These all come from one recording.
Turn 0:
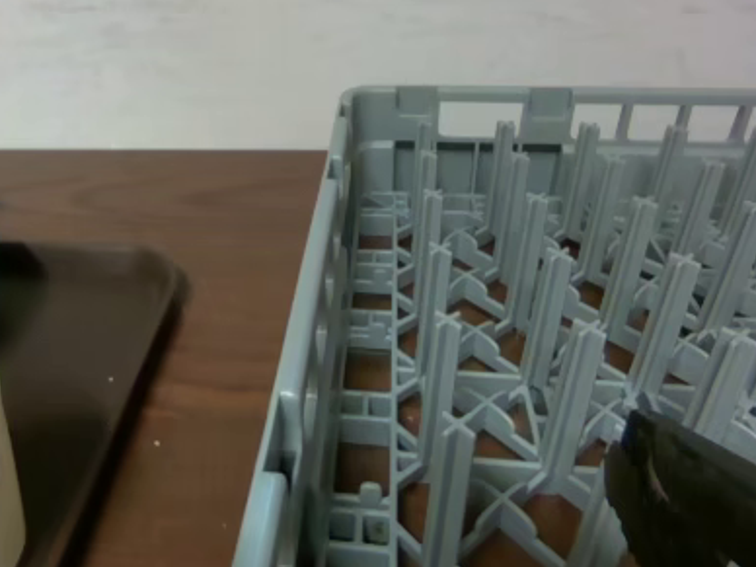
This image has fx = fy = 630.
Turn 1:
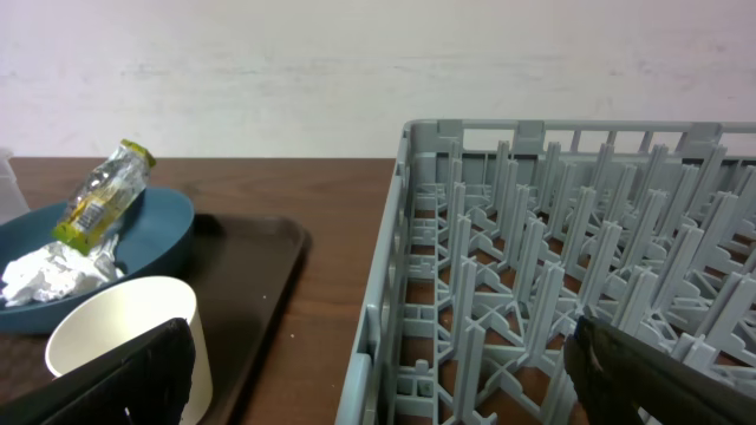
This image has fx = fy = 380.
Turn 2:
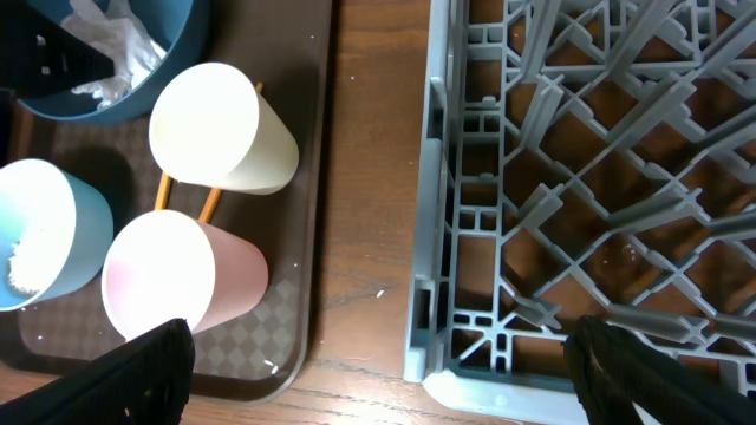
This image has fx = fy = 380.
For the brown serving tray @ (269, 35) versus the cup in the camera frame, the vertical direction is up.
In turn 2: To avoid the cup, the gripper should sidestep right.
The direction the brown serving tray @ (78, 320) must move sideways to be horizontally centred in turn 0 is right.
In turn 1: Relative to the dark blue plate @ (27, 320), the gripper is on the right.
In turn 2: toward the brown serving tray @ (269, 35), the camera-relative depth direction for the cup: farther
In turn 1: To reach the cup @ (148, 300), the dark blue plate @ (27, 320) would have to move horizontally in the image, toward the right.
